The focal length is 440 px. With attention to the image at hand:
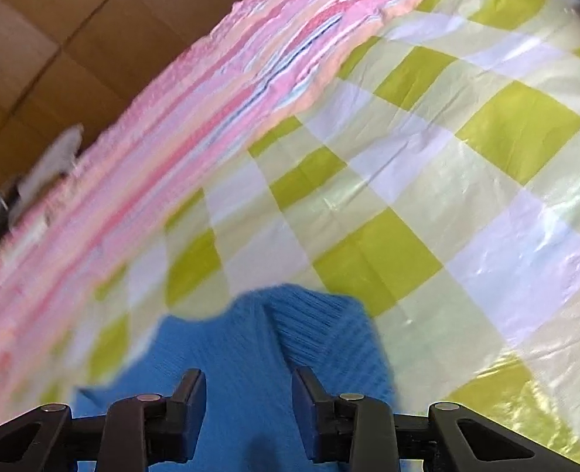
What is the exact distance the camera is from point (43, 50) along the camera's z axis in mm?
1706

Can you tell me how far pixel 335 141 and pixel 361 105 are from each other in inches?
1.50

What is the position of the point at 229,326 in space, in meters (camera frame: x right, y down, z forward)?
(-0.034, 0.052, 0.245)

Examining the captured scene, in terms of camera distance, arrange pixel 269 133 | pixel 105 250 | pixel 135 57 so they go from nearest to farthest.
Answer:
pixel 269 133, pixel 105 250, pixel 135 57

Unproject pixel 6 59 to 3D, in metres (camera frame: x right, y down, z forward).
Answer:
(-1.329, -0.889, 1.659)

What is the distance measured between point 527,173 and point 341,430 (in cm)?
16.7

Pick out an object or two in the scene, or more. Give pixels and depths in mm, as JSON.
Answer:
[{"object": "glossy green-and-white checked sheet", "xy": [470, 173], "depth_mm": 219}]

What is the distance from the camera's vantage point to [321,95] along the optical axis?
1.298 feet

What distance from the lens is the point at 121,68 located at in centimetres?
188.7

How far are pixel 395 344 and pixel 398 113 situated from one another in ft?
0.552

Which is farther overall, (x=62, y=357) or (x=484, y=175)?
(x=62, y=357)

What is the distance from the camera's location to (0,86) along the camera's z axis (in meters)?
1.713

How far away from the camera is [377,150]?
284mm

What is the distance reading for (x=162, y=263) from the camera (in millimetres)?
380

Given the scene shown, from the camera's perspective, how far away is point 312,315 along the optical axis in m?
0.212

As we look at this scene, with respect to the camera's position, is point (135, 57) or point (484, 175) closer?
point (484, 175)

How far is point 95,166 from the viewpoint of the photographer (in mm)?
869

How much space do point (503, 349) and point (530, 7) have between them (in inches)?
10.73
